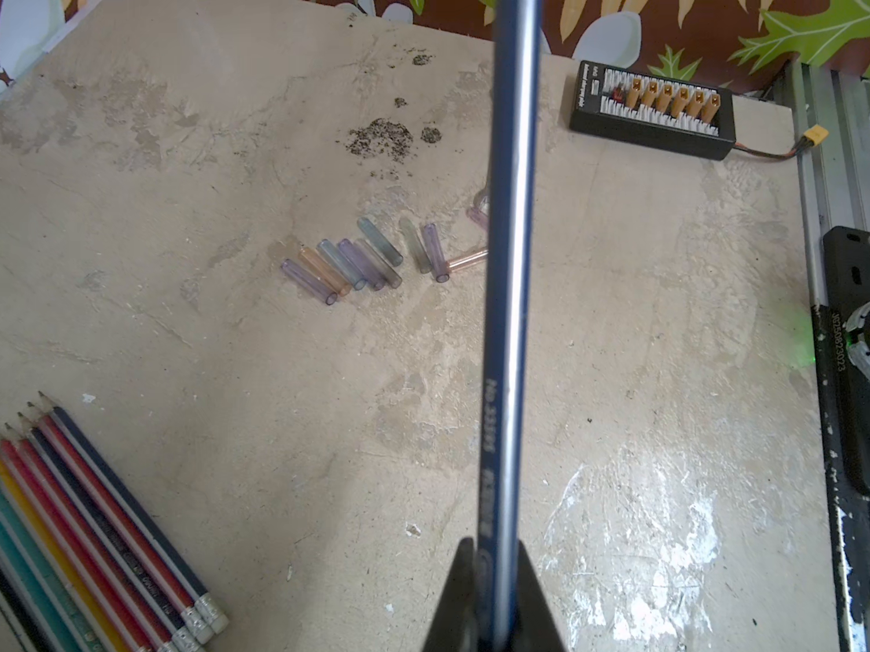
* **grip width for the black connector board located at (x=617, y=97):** 7 centimetres
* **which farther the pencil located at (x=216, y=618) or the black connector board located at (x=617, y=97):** The black connector board
